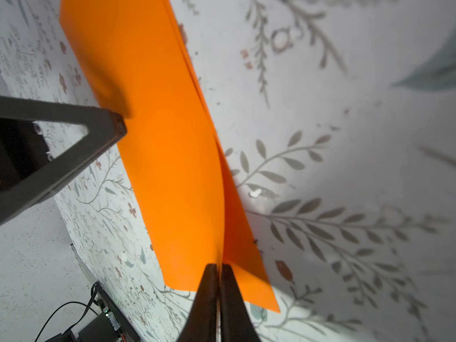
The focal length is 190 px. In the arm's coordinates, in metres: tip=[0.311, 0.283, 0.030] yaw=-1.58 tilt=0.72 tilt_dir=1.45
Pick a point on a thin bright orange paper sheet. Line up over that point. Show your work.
Thin bright orange paper sheet: pixel (124, 37)
Where the gripper would land: (228, 262)
Gap right in the image ≈ -0.069 m
Gap up in the image ≈ 0.102 m
Image right, in the arm's axes = (cos(yaw), sin(yaw)) = (cos(-1.58), sin(-1.58)) = (-0.009, -1.000)
Image up, in the arm's axes = (-sin(yaw), cos(yaw)) = (1.000, -0.009)
Move = gap right · image right + gap up · image up = -0.069 · (-0.009, -1.000) + 0.102 · (1.000, -0.009) = (0.103, 0.068) m
Goal = tip + move = (0.311, 0.283) + (0.103, 0.068) = (0.414, 0.351) m
Distance to move = √(0.103² + 0.068²) = 0.123 m
Lined up before the move (within 0.02 m)? 0.123 ≥ 0.02, so no
